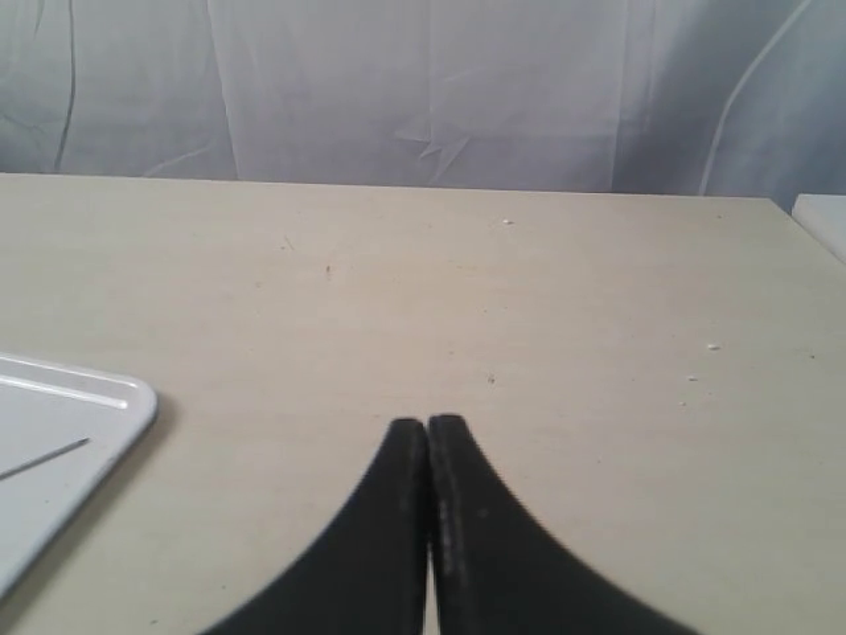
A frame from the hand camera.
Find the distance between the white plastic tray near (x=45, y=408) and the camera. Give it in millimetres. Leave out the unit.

386

